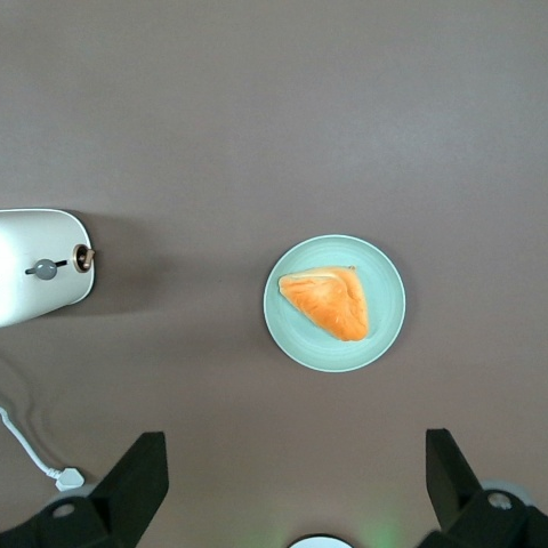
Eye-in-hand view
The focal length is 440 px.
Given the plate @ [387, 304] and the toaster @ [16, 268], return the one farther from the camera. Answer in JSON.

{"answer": "plate"}

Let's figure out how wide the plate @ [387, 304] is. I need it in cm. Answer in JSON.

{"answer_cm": 20.1}

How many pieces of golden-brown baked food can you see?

There is one piece.

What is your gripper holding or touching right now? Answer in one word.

Nothing

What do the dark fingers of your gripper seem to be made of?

Black plastic or rubber

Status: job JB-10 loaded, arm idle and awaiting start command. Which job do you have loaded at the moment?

Job JB-10 is loaded.

